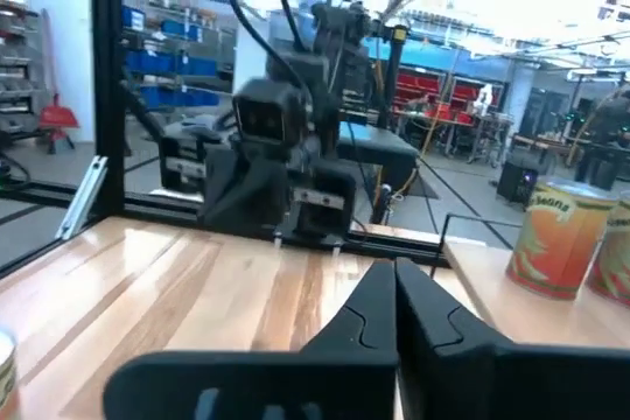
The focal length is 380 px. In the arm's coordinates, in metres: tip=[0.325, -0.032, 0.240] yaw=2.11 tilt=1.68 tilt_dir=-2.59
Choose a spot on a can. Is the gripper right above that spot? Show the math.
Can: pixel (569, 208)
Where the gripper would land: below the image
Error right in the image ~ 0.184 m
Error up in the image ~ 0.215 m
Image right, in the arm's axes = (cos(yaw), sin(yaw)) = (cos(2.11), sin(2.11)) = (-0.513, 0.858)
Image up, in the arm's axes = (-sin(yaw), cos(yaw)) = (-0.858, -0.513)
Move = error right * image right + error up * image up = 0.184 * (-0.513, 0.858) + 0.215 * (-0.858, -0.513) = (-0.279, 0.048) m
New position = tip + move = (0.325, -0.032) + (-0.279, 0.048) = (0.046, 0.016) m
Distance to move = sqrt((-0.279)**2 + 0.048**2) = 0.283 m
Lined up (within 0.02 m)? 0.283 >= 0.02, so no
